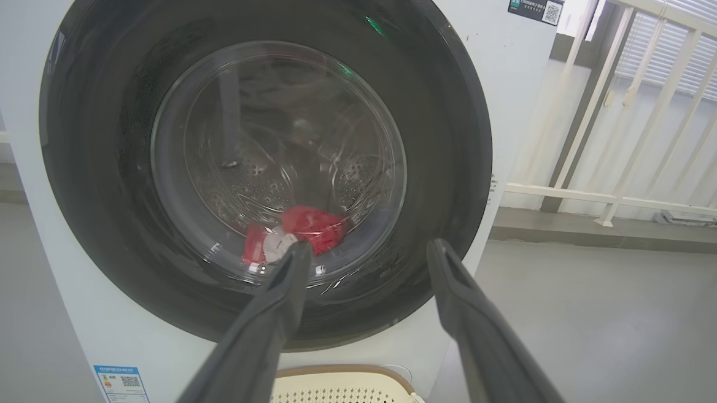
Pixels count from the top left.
Operator: Depth check: which is nearer the camera, the spot at pixel <237, 120> or the spot at pixel <611, 121>? Reply in plain English.
Robot: It looks like the spot at pixel <237, 120> is nearer.
Operator: how much deeper in the frame is the spot at pixel <69, 287> than the spot at pixel <162, 64>
Reply in plain English.
Robot: The spot at pixel <69, 287> is farther by 10.4 centimeters.
Operator: Camera-wise, the spot at pixel <383, 216> or the spot at pixel <142, 391>, which is closer? Reply in plain English.
Robot: The spot at pixel <383, 216> is closest.
Operator: Estimate how far the spot at pixel <162, 64> lies from the spot at pixel <383, 216> in the physical scene. Reply in plain English.
Robot: Best guess: 30.4 centimeters.
Operator: Work out how far the spot at pixel <472, 93> is from the camera's viewpoint. Reply in plain English.
Robot: The camera is 29.0 centimeters from the spot at pixel <472, 93>.
